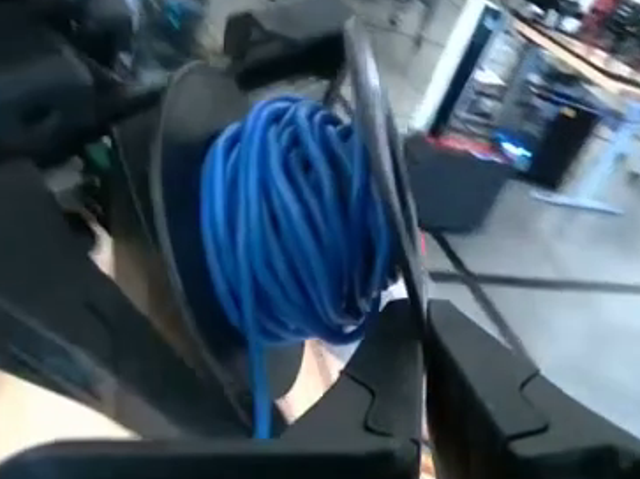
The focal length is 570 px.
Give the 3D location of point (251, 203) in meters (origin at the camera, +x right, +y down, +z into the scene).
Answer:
(-0.014, -0.007, 0.117)

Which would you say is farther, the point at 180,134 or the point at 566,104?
the point at 566,104

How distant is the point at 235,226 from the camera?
0.120 meters

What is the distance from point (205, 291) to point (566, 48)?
11.770ft

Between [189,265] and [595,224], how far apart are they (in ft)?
12.021

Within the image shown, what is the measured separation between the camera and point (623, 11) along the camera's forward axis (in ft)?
11.468

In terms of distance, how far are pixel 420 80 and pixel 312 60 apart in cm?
443.2

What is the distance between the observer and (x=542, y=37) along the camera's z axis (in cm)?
322.4

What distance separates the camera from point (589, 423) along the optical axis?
5.9 centimetres

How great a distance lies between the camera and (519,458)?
2.12 inches

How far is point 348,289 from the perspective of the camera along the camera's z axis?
0.119 meters

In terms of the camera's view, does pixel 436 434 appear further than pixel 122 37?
No

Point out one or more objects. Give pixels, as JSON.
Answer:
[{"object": "cords", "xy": [295, 219]}]

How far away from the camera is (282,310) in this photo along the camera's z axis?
0.118 m

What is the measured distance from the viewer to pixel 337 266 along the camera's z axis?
116 millimetres

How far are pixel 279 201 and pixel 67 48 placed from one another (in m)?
0.056

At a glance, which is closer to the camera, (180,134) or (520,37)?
(180,134)

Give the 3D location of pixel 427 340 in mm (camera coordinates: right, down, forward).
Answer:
(16, 15, 85)
